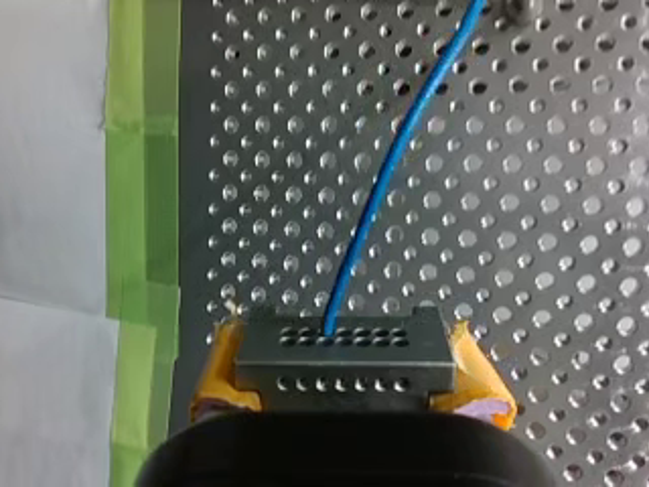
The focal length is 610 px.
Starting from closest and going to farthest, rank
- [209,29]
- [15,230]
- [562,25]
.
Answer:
1. [562,25]
2. [209,29]
3. [15,230]

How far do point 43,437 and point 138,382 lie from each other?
9.3 centimetres

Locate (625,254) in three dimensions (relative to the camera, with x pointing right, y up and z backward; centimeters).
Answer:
(15.1, -0.6, -30.5)

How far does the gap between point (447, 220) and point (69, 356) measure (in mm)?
262

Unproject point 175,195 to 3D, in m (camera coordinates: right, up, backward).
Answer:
(-0.091, 0.029, -0.375)

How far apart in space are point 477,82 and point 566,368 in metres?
0.157

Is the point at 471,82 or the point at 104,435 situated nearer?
the point at 471,82

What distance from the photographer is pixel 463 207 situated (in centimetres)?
32.6

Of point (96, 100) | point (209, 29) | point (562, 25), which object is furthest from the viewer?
point (96, 100)

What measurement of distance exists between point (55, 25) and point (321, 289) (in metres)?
0.239

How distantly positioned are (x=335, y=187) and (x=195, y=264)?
100mm

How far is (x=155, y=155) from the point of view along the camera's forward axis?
37.8cm

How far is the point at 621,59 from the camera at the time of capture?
302 millimetres

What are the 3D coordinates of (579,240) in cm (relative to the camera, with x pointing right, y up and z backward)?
(13.0, 0.2, -31.0)

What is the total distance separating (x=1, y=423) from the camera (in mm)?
436

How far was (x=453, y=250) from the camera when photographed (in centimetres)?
32.9

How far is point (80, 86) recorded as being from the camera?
39.2 cm

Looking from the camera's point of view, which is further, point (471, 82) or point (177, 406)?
point (177, 406)

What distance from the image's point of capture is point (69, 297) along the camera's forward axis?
15.86 inches

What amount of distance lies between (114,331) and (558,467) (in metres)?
0.277

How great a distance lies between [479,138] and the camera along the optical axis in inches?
12.67

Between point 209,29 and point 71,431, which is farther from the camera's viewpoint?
point 71,431

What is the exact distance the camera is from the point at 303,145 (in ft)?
1.149
